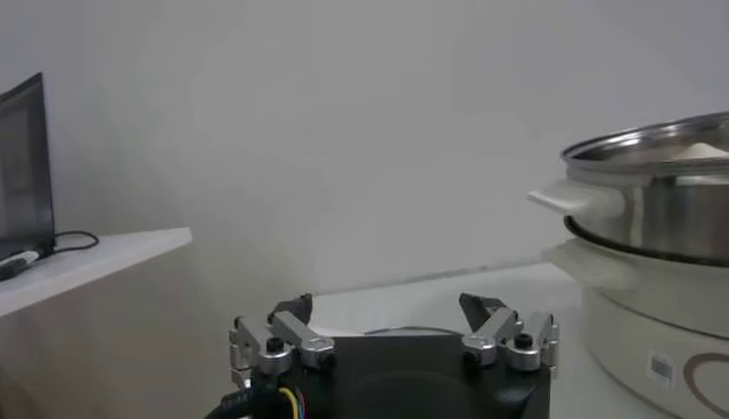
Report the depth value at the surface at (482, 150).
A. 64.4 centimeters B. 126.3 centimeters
A.
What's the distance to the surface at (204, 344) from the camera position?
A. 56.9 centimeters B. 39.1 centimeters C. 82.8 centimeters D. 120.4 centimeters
C.
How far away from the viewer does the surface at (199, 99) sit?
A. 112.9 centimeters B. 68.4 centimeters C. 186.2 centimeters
B.
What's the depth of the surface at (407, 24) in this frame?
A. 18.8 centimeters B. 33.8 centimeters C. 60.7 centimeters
C.
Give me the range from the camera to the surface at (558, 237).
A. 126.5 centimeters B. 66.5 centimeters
B.
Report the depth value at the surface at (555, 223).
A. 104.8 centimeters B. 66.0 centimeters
B.
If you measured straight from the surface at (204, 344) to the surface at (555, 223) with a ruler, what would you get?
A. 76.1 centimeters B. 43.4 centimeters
A.
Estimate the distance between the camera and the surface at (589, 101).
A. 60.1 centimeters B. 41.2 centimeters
A.
